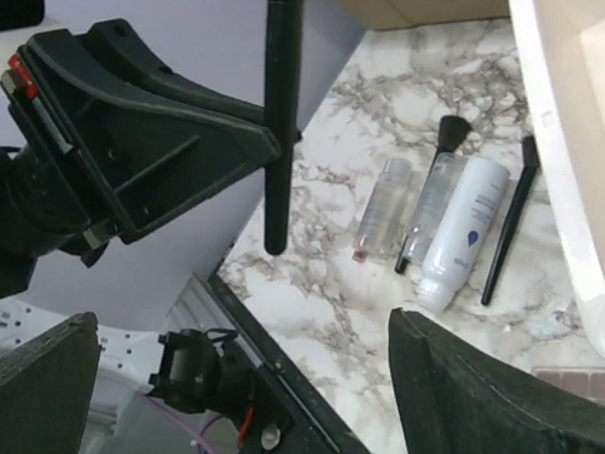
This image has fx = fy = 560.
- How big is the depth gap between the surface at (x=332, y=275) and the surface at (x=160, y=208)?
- 45.5 cm
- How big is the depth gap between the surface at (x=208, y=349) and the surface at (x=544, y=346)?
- 17.5 cm
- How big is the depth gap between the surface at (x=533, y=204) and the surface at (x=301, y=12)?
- 34.0 cm
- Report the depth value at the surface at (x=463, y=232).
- 54.3 cm
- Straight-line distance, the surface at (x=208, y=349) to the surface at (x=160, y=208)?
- 43.1 cm
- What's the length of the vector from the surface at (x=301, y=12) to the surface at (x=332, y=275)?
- 52.2 cm
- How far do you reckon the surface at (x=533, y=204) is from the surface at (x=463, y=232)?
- 7.2 cm
